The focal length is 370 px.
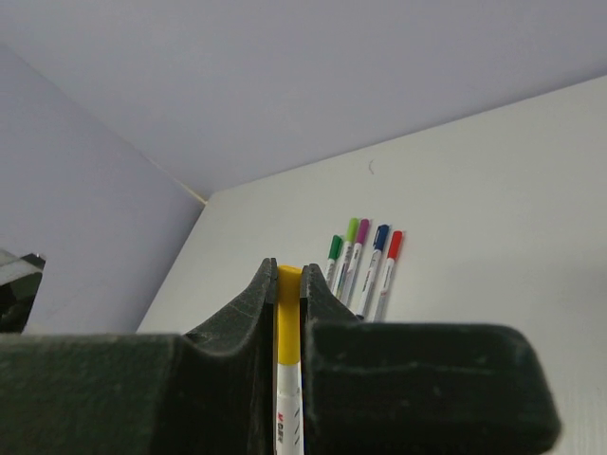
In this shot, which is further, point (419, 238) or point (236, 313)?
point (419, 238)

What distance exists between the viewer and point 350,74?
0.546 m

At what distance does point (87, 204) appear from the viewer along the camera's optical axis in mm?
772

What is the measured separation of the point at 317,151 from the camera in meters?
0.705

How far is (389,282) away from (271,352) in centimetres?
36.7

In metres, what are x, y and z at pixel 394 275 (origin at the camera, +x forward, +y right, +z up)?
(0.459, 0.102, -0.062)

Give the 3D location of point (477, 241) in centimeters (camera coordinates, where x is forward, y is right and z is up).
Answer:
(41.8, 18.8, -1.9)

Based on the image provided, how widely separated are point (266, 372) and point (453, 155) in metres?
0.489

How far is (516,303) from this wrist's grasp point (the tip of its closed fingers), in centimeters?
29.1

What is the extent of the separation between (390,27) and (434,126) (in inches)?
6.79

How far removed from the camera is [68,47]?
0.656 m

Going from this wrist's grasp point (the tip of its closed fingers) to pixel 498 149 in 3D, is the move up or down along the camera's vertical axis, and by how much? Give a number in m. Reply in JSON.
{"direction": "up", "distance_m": 0.114}

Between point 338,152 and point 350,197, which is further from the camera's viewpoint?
point 338,152

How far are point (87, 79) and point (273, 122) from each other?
0.378 metres

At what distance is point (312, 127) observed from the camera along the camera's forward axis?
2.156 ft

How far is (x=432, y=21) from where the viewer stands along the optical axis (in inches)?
17.73

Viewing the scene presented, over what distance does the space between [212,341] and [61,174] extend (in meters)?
0.834

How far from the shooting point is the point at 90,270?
0.759 metres

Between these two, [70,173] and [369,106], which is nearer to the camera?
[369,106]

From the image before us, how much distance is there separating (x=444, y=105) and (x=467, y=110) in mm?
33

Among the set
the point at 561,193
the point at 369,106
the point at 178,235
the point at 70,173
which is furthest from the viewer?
the point at 178,235

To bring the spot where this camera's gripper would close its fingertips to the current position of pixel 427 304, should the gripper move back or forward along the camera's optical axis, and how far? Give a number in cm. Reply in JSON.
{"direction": "forward", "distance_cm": 25.9}

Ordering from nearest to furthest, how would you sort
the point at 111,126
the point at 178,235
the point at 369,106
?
the point at 369,106
the point at 111,126
the point at 178,235

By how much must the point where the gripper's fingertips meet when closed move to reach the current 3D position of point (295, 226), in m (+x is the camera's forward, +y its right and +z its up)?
(0.494, -0.023, 0.015)

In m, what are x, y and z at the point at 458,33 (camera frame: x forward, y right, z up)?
(0.454, 0.182, 0.235)

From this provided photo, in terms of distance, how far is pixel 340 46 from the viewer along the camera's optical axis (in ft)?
1.683

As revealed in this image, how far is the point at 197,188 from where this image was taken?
944mm
